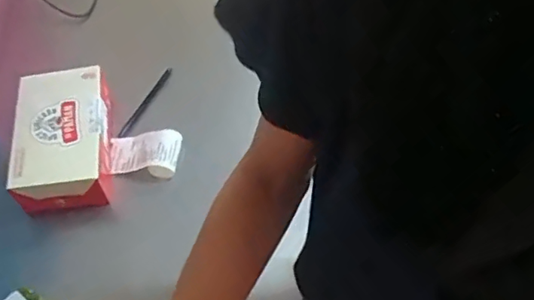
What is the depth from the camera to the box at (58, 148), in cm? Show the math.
Edges: (58, 71), (58, 210)
Actual size across the line of sight ≈ 17.8 cm
Size in the image = 210 − 71 = 139 px
Focal length ≈ 530 px
Distance from the camera = focal length × actual size ÷ size in the image = 530 × 17.8 ÷ 139 = 67.9 cm
